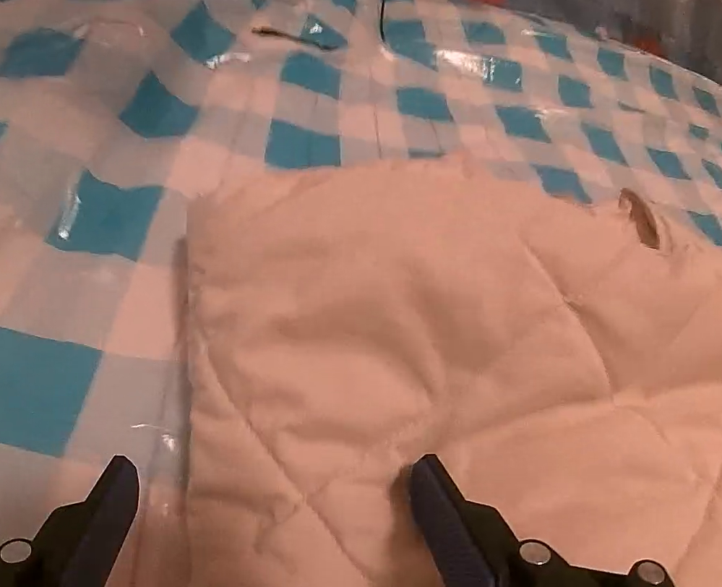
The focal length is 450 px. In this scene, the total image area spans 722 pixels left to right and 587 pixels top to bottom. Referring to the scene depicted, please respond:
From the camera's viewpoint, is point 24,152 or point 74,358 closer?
point 74,358

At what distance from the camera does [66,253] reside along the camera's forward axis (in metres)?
0.192

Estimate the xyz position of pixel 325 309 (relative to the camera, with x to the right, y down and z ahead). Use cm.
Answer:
(-1.1, 0.5, 14.2)

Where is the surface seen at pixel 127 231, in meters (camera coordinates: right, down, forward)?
(-0.123, -0.036, 0.216)

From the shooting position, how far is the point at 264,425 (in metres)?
0.124

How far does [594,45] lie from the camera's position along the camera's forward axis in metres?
0.575

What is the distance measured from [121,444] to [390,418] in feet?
0.328

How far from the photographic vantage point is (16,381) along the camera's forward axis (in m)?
0.137

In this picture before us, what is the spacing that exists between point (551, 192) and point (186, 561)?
367 mm

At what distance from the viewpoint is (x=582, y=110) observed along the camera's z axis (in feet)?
1.596

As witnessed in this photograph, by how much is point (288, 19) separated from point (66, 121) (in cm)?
30.3

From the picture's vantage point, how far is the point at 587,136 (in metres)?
0.457

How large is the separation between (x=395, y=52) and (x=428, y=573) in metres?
0.526

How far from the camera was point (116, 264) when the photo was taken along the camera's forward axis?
0.199 meters

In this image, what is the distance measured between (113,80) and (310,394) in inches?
10.87

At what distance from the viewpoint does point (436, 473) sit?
0.106 metres

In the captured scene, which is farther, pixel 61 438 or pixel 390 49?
pixel 390 49

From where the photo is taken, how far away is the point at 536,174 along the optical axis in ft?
1.216

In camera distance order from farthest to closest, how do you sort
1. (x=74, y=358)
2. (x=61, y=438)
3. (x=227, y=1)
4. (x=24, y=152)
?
(x=227, y=1)
(x=24, y=152)
(x=74, y=358)
(x=61, y=438)

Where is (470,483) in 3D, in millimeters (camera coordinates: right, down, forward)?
(34, 54, 121)

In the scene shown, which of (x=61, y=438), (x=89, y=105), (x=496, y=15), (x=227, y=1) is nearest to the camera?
(x=61, y=438)

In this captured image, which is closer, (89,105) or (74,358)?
(74,358)

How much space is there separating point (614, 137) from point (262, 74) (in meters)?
0.418
